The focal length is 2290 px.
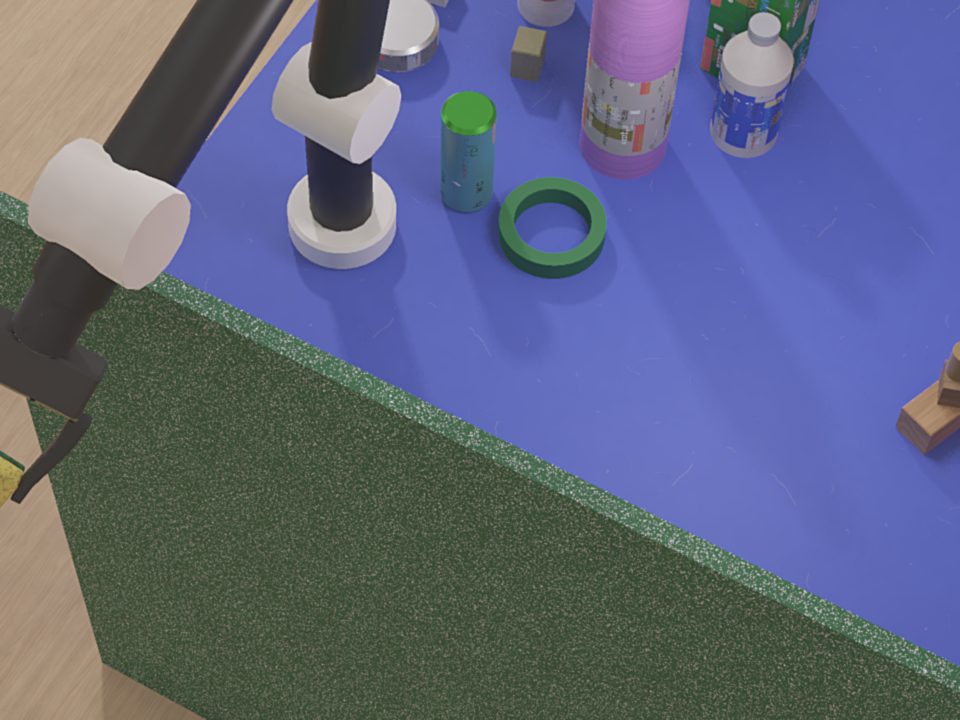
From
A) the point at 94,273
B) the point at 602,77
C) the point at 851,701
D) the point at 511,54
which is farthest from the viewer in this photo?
the point at 511,54

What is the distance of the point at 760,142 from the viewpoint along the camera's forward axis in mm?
2291

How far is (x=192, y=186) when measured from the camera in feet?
7.464

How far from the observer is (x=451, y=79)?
2.353m

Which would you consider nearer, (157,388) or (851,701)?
(851,701)

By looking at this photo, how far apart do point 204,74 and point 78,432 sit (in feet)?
0.980

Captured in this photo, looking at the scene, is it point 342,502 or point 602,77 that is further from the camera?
point 602,77

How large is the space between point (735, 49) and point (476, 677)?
2.139 feet

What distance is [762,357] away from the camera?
218.7 cm

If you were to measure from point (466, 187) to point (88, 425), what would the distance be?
1.886 ft

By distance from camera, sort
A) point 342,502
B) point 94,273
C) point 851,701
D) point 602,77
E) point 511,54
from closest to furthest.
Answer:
point 94,273
point 851,701
point 342,502
point 602,77
point 511,54

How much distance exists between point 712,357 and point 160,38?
1.334 meters

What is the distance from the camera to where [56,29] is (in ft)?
10.659

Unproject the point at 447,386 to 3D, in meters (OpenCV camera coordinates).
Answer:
(-0.031, 0.025, 2.162)

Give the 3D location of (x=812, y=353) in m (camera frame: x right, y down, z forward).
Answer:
(0.317, -0.006, 2.190)

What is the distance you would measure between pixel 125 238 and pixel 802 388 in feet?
2.566

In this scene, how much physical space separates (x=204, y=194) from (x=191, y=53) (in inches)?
22.67

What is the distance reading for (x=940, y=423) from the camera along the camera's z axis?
6.920 feet

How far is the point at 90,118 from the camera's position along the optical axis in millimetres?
3168

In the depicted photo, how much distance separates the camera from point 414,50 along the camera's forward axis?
233.0 cm

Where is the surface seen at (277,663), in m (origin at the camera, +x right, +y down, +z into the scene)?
(-0.215, 0.322, 2.433)

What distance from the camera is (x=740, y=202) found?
228.0cm

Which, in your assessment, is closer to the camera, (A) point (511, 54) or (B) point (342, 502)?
(B) point (342, 502)
